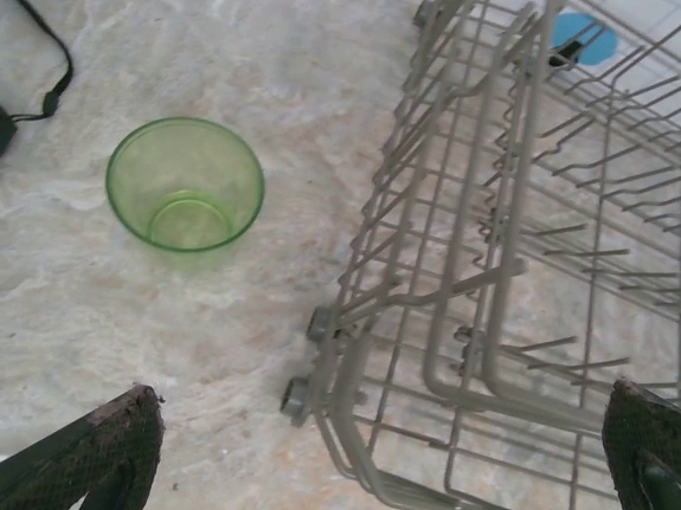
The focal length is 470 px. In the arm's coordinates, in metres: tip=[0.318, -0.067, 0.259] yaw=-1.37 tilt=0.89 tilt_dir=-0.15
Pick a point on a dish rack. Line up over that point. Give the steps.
Dish rack: at (553, 244)
Spot straight below the gripper: (242, 412)
Offset right in the image ≈ 0.286 m
Offset up in the image ≈ 0.156 m
Image right, in the arm's axes = (cos(yaw), sin(yaw)) = (cos(-1.37), sin(-1.37)) = (0.199, -0.980)
Image up, in the arm's axes = (-sin(yaw), cos(yaw)) = (0.980, 0.199)
Move = offset right × image right + offset up × image up = 0.286 × (0.199, -0.980) + 0.156 × (0.980, 0.199) = (0.210, -0.249) m
Target = tip + move = (0.318, -0.067) + (0.210, -0.249) = (0.528, -0.316) m
Distance to move = √(0.210² + (-0.249)²) = 0.326 m
Lined up already (within 0.02 m)? 0.326 ≥ 0.02, so no
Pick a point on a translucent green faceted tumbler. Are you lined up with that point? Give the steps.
Translucent green faceted tumbler: at (182, 176)
Spot straight below the gripper: (242, 412)
Offset right in the image ≈ -0.058 m
Offset up in the image ≈ 0.166 m
Image right, in the arm's axes = (cos(yaw), sin(yaw)) = (cos(-1.37), sin(-1.37)) = (0.199, -0.980)
Image up, in the arm's axes = (-sin(yaw), cos(yaw)) = (0.980, 0.199)
Move = offset right × image right + offset up × image up = -0.058 × (0.199, -0.980) + 0.166 × (0.980, 0.199) = (0.151, 0.090) m
Target = tip + move = (0.318, -0.067) + (0.151, 0.090) = (0.469, 0.023) m
Distance to move = √(0.151² + 0.090²) = 0.176 m
Lined up (within 0.02 m)? 0.176 ≥ 0.02, so no
